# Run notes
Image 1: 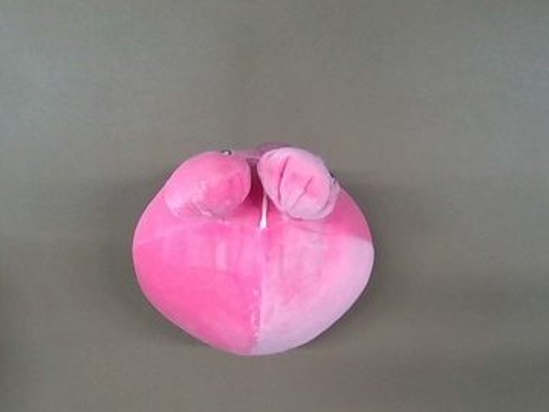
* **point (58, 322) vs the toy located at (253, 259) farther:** point (58, 322)
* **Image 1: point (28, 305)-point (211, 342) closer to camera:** point (211, 342)
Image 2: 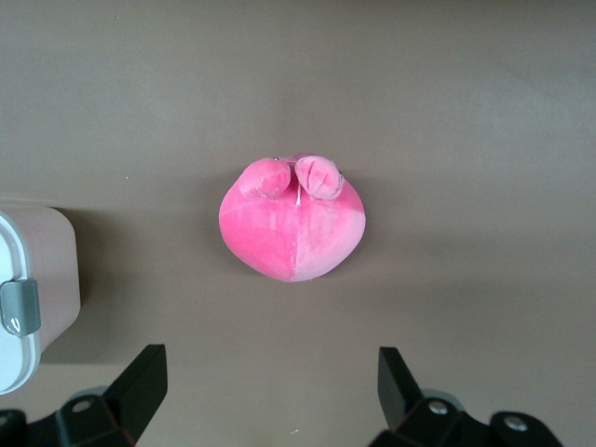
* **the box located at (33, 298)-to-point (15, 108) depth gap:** 10.3 centimeters
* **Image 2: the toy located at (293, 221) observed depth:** 40.5 centimeters
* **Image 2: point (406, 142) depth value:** 52.9 centimeters
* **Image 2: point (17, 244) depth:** 40.4 centimeters
